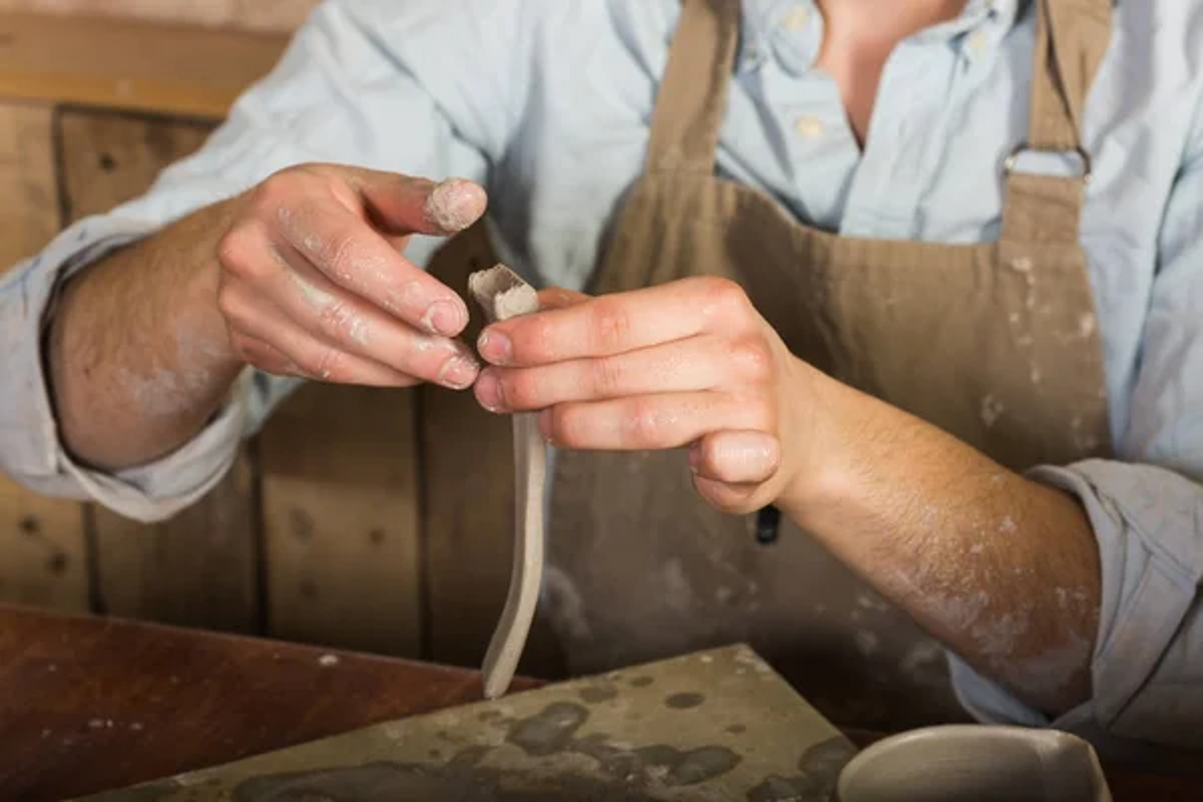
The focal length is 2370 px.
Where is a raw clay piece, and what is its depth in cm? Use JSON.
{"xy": [528, 490], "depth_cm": 109.6}
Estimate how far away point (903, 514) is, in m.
1.193
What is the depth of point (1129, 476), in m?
1.210
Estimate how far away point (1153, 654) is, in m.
1.192
